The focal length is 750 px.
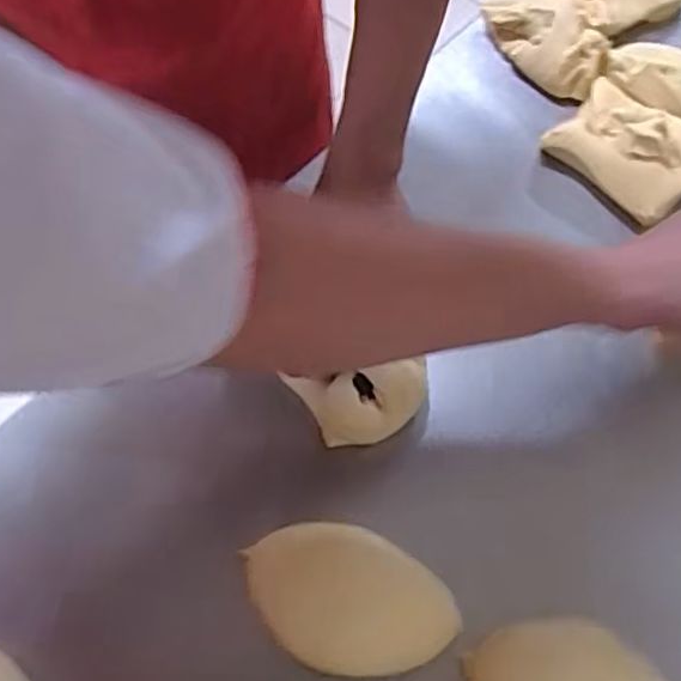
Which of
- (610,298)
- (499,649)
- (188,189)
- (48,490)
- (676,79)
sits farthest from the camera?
(676,79)

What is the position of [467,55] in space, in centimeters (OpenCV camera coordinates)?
(12.5, -28.2, 70.5)

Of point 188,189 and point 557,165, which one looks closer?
point 188,189

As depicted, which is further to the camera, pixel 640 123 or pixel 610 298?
pixel 640 123

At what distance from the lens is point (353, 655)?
44.6 centimetres

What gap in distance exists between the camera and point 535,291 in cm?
40.2

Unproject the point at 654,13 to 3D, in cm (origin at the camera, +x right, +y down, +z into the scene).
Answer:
(32.1, -33.5, 70.9)

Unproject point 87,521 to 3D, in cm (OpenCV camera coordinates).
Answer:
(-16.7, 11.8, 53.9)

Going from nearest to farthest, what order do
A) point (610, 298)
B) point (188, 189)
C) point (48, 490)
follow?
point (188, 189) → point (610, 298) → point (48, 490)

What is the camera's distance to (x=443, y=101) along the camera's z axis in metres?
0.685

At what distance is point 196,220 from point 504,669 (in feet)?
1.096

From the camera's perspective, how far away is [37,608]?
51.2cm

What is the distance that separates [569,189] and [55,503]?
0.466 m

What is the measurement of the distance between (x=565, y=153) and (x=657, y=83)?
102mm

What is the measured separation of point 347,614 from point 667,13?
2.119 ft

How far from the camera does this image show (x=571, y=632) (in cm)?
45.8

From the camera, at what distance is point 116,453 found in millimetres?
554

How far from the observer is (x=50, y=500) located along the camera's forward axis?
1.779ft

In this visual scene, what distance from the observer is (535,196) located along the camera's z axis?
2.103 ft

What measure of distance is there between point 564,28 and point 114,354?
55.4 centimetres

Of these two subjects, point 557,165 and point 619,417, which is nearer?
point 619,417

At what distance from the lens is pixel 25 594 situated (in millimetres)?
515

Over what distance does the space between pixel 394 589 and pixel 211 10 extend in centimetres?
42.8
